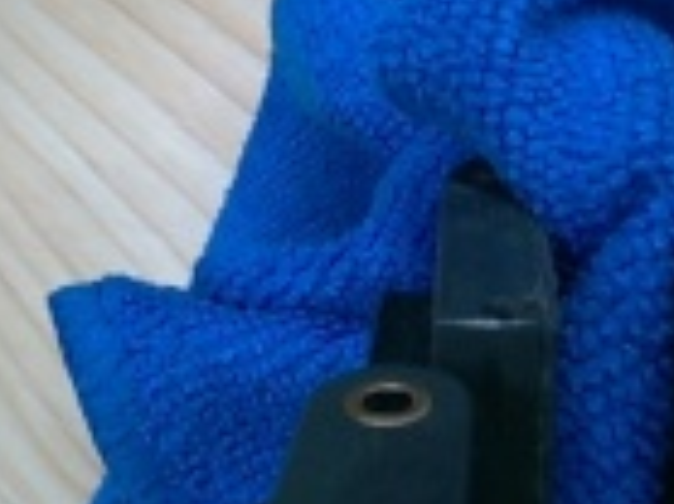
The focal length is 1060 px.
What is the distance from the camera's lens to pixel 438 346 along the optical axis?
0.252ft

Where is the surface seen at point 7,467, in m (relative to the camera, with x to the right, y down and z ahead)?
(-0.052, 0.034, 0.183)

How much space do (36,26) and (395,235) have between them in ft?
0.499

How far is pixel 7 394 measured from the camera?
19.0 centimetres

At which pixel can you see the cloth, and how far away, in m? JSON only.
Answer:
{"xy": [637, 26], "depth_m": 0.092}

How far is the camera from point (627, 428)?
0.084 metres

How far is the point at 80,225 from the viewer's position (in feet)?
0.673

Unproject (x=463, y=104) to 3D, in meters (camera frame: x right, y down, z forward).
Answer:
(0.011, -0.013, 0.094)

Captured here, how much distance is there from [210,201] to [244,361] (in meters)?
0.097

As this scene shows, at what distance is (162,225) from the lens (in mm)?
201

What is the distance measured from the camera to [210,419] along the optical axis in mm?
107

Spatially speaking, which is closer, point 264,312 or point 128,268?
point 264,312

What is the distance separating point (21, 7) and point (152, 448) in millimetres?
157

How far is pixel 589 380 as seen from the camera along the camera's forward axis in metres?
0.085

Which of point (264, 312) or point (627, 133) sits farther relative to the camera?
point (264, 312)

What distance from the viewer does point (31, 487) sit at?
0.180m

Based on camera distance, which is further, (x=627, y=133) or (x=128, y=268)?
(x=128, y=268)
